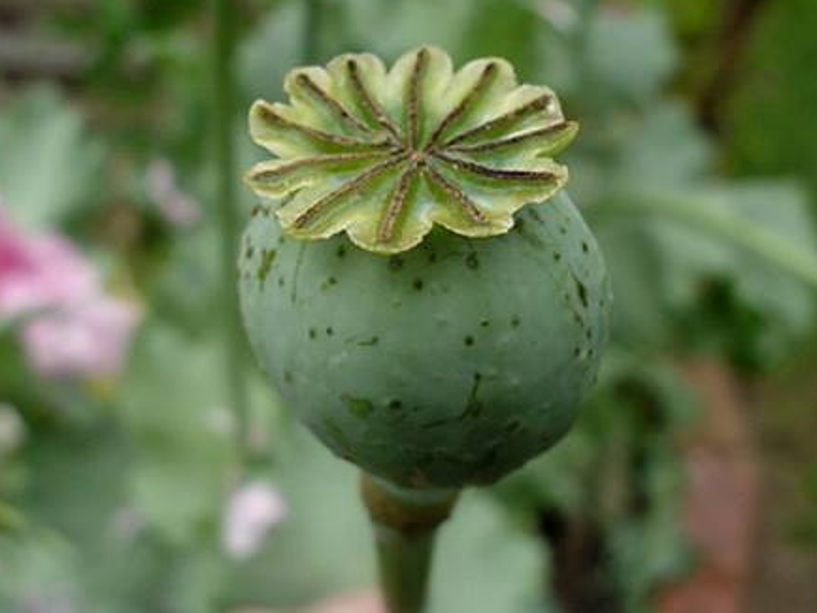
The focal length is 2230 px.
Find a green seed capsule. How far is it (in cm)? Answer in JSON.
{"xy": [421, 266], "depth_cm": 22.2}
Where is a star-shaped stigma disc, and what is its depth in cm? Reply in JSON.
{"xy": [408, 149], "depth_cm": 22.5}
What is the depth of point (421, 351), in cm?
22.3
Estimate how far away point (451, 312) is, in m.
0.222
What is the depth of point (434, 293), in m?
0.222
